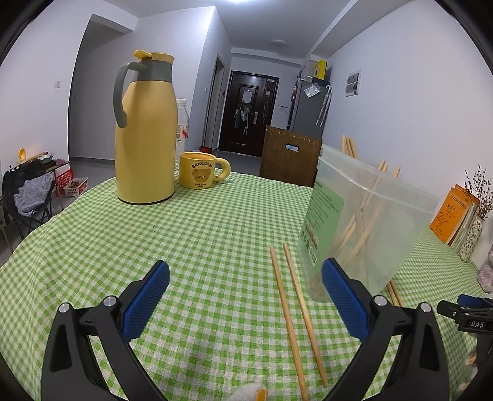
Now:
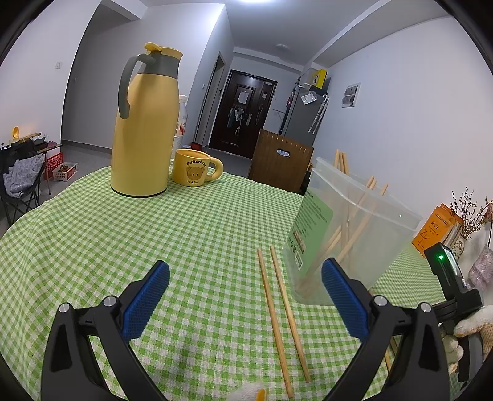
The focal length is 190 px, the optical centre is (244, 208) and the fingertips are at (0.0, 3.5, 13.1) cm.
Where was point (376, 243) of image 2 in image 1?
[394, 231]
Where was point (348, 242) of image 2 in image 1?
[364, 231]
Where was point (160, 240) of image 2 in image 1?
[168, 245]
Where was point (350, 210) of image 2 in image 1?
[363, 197]
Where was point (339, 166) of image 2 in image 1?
[347, 151]
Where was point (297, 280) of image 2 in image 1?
[312, 277]
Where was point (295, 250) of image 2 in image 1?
[308, 245]
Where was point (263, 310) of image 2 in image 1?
[277, 312]
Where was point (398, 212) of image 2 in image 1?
[414, 195]
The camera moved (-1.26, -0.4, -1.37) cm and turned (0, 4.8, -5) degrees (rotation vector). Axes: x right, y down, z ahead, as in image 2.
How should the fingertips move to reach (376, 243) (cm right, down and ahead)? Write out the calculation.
Match in image 1: (394, 231)
Lens distortion: too large to triangulate
Depth by eye ≈ 18.3 cm
Right of the camera ≈ 15.7 cm
Down from the camera ≈ 4.2 cm
Offset = (right, down, depth) − fingertips = (15.7, 4.2, 18.3) − (0.0, 3.5, 13.1) = (15.7, 0.7, 5.2) cm
Between the fingers? no
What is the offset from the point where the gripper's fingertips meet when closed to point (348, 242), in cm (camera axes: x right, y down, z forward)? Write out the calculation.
Match in image 1: (364, 231)
Lens distortion: too large to triangulate
Depth by eye ≈ 18.5 cm
Right of the camera ≈ 11.5 cm
Down from the camera ≈ 3.8 cm
Offset = (right, down, depth) − fingertips = (11.5, 3.8, 18.5) − (0.0, 3.5, 13.1) = (11.5, 0.3, 5.4) cm
Between the fingers? no
